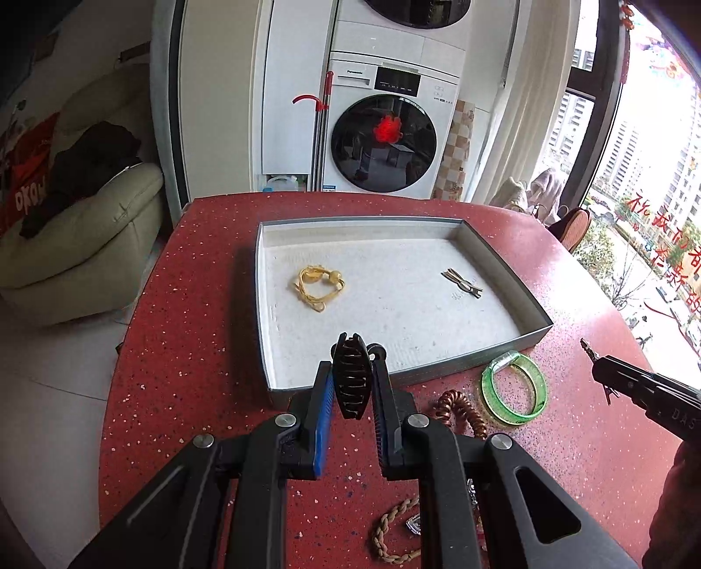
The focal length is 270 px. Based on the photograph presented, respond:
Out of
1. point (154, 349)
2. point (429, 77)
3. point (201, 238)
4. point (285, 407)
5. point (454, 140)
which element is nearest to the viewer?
point (285, 407)

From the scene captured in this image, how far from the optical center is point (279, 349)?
0.221 metres

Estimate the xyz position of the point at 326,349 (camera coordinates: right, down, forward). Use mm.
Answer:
(-23, 43, 226)

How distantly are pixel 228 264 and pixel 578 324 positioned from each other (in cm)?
48.8

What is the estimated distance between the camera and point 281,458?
6.6cm

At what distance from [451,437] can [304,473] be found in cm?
4.4

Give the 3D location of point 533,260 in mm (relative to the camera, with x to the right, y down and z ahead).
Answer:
(317, -69, 397)

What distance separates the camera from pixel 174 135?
64.9 centimetres

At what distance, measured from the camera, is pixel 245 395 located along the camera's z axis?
0.190 meters

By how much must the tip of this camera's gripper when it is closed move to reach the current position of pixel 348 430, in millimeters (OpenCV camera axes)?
(-3, 62, 51)

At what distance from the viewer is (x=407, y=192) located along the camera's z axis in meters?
1.280

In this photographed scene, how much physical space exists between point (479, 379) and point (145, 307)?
0.348m

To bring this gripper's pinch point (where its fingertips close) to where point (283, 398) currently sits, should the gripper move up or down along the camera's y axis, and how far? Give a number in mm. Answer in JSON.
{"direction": "down", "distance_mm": 32}

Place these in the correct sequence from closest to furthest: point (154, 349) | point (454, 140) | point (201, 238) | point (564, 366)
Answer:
point (154, 349), point (564, 366), point (201, 238), point (454, 140)

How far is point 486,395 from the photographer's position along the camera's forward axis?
207 millimetres

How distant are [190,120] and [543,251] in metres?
1.060

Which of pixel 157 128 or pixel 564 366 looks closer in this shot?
pixel 564 366

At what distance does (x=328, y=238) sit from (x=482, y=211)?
1.195ft

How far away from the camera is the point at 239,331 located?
0.758 feet

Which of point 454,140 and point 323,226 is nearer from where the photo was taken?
point 323,226

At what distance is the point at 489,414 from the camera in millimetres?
199

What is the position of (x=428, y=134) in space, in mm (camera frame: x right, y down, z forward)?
(350, -770, 1056)

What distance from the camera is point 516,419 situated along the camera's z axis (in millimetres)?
186

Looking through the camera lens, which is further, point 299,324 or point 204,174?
point 204,174

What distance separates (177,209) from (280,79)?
68.1 cm

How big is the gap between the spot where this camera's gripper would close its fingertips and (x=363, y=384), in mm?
15

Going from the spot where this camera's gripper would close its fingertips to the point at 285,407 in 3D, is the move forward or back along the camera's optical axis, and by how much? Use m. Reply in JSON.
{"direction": "forward", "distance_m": 0.051}
